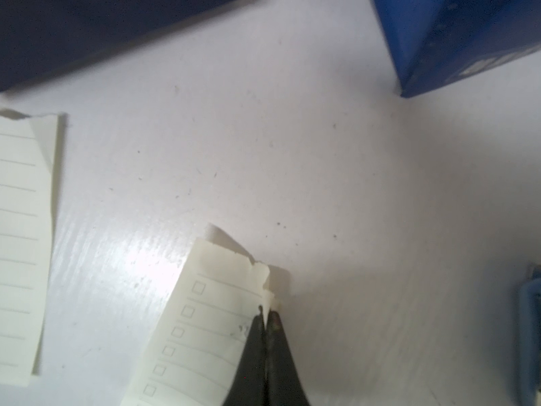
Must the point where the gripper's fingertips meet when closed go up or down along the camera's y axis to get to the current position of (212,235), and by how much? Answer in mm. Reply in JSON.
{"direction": "up", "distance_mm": 36}

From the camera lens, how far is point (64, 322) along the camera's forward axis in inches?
3.75

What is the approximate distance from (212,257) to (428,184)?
100 mm

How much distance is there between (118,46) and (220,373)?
0.456 ft

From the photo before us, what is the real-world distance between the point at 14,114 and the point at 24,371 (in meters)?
0.102

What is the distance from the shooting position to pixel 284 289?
10.1 centimetres

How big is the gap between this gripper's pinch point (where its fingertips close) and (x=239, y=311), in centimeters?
1.2

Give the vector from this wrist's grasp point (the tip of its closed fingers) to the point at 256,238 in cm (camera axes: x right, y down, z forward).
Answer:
(-0.3, -3.4, 0.4)

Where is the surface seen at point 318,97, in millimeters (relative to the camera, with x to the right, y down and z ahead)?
(21, -44, 100)

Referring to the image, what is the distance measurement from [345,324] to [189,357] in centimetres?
6.9

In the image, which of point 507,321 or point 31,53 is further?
point 507,321

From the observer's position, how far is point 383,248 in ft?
0.339

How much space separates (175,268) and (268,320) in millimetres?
44

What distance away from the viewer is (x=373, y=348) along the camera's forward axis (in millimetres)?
104

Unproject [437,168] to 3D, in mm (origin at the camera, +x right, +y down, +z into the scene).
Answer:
(74, -14, 104)

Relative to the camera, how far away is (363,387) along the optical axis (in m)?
0.104

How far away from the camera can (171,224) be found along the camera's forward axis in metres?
0.097

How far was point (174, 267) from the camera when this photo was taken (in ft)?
0.321

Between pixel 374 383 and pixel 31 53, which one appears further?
pixel 374 383

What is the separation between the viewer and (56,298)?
0.095 metres

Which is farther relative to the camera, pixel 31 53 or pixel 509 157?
pixel 509 157

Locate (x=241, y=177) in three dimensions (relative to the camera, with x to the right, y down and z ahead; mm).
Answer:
(-13, -11, 99)

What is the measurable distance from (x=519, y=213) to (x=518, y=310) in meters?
0.040

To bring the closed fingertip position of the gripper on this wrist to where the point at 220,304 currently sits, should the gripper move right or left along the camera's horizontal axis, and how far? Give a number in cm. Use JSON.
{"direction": "left", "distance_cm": 1.9}

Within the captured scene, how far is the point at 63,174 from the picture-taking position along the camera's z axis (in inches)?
3.70
